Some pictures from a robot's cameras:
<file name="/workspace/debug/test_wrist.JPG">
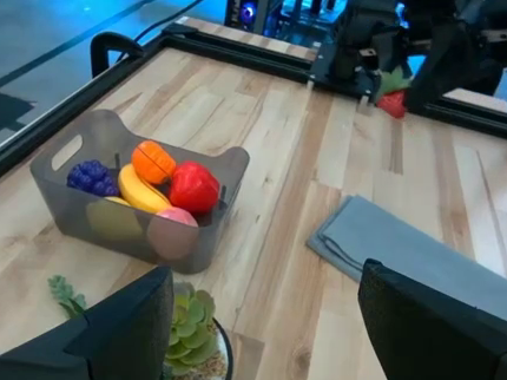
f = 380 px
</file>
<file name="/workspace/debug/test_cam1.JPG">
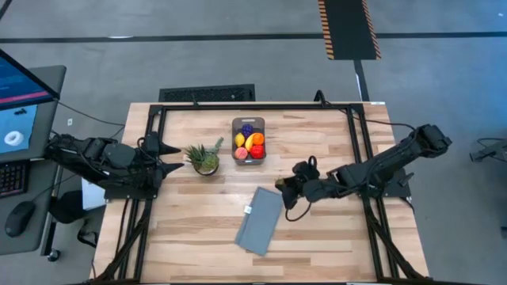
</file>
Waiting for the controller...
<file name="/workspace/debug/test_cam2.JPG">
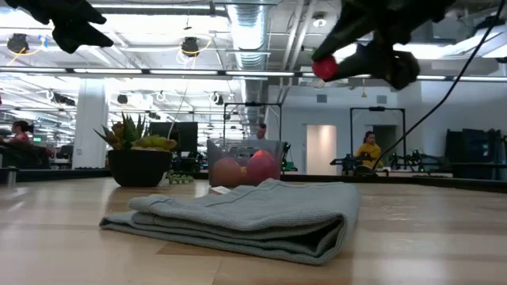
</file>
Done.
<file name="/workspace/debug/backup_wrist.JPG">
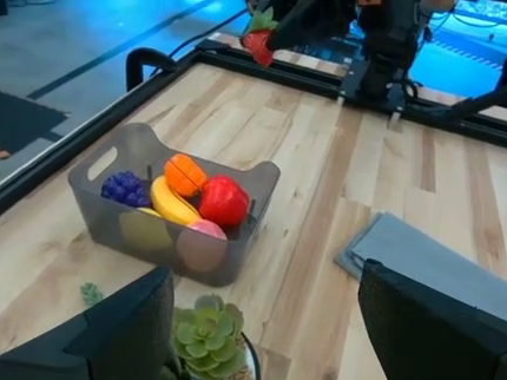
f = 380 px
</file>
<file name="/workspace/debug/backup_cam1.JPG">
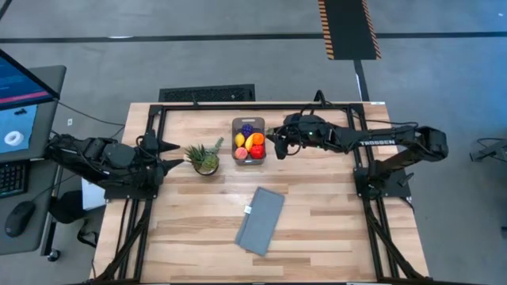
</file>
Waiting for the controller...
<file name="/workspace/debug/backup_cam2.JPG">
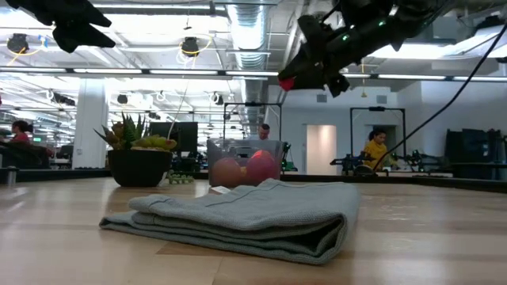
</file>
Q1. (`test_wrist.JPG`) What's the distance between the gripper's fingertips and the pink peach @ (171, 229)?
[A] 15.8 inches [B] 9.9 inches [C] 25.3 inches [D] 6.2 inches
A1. B

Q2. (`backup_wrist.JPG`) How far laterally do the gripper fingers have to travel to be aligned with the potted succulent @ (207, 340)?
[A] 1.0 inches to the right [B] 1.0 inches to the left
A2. B

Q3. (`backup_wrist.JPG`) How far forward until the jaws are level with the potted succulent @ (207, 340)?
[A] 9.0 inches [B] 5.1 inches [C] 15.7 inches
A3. B

